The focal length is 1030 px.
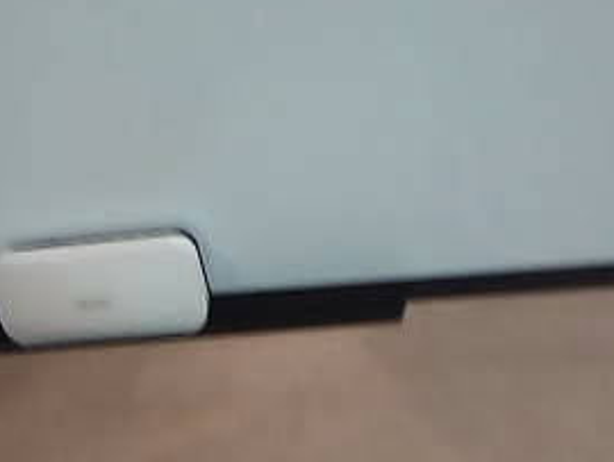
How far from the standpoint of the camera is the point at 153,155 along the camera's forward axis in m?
0.579

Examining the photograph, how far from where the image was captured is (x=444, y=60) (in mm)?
532

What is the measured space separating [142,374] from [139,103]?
4.302 ft

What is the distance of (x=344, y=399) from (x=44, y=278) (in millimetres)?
1093

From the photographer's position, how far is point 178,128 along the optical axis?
570 millimetres

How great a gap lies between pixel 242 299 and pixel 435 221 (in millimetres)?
123

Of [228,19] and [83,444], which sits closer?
[228,19]

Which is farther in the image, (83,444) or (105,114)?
(83,444)

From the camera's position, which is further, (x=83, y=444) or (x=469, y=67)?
(x=83, y=444)

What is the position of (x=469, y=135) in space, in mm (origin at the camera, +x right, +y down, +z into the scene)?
(86, -51, 550)

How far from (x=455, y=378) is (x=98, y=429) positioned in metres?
0.586

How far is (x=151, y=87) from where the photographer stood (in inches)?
22.02

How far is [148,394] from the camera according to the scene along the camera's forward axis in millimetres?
1758

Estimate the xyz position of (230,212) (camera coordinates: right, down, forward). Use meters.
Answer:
(-0.044, -0.010, 0.591)

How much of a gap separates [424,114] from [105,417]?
129.2cm

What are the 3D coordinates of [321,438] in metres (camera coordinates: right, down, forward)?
(0.022, 0.312, 1.568)

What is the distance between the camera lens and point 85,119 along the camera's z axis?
0.574 metres

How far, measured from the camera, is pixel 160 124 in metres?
0.569

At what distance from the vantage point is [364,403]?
162.2 cm

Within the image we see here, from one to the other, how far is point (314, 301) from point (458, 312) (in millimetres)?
1226

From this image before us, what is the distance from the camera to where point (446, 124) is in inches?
21.60
